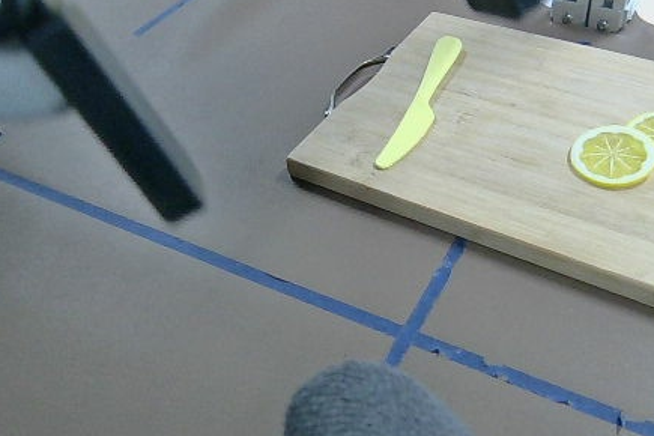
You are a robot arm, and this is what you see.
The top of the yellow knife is 0.016 meters above the tabletop.
